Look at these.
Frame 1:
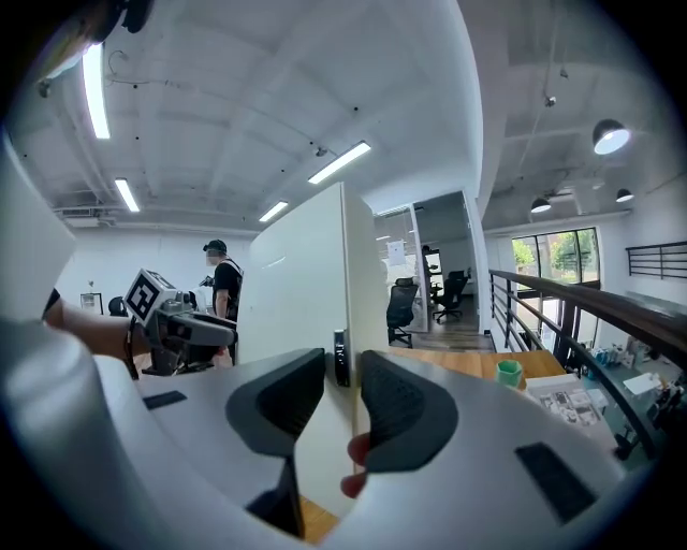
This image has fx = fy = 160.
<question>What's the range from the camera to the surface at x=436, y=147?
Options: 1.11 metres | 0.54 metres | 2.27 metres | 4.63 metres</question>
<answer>2.27 metres</answer>
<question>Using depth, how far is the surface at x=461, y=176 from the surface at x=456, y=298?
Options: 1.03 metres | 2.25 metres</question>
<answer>2.25 metres</answer>
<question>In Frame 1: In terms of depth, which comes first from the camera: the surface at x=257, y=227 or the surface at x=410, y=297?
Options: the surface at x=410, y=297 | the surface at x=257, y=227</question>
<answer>the surface at x=410, y=297</answer>
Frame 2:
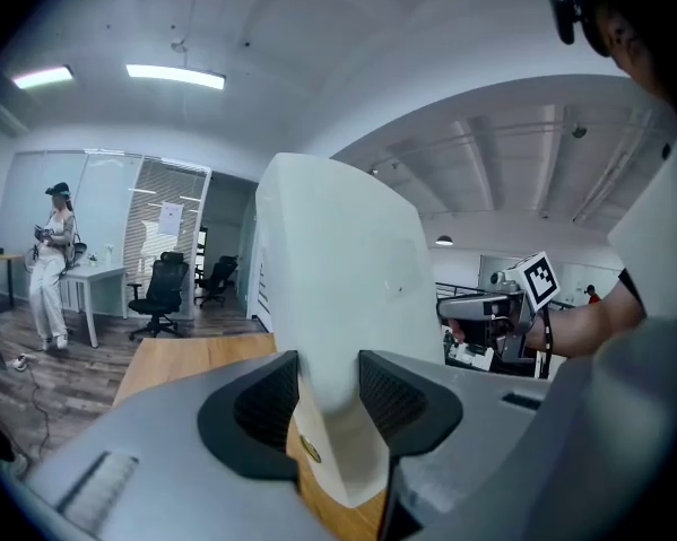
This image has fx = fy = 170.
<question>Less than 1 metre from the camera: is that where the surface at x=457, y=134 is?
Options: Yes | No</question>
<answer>No</answer>
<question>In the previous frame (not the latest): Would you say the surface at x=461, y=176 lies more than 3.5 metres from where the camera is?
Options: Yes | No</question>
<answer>No</answer>
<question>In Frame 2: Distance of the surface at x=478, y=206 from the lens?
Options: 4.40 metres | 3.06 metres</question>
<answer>4.40 metres</answer>
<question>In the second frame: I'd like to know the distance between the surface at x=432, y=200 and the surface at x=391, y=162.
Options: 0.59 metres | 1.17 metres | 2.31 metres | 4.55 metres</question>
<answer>2.31 metres</answer>
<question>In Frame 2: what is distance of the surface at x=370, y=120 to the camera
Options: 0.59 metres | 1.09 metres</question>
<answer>1.09 metres</answer>
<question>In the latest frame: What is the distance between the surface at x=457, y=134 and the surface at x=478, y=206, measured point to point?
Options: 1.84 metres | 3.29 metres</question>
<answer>3.29 metres</answer>
